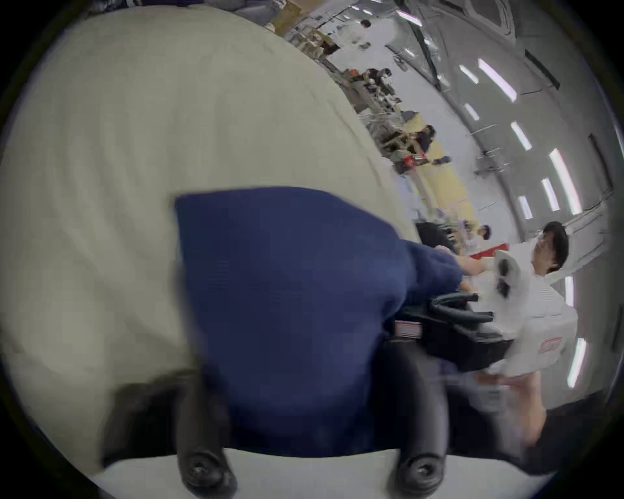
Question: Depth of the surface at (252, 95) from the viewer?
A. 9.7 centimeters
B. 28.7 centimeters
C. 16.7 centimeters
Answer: C.

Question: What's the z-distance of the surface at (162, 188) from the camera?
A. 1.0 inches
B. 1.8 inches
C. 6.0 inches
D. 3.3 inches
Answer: D.

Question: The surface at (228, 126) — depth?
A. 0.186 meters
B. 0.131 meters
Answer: B.

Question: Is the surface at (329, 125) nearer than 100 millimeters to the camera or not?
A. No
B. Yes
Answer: A.

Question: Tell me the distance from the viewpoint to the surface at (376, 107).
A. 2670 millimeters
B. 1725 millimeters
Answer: A.

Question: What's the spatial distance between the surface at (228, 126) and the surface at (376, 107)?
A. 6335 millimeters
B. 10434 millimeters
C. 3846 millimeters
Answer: C.

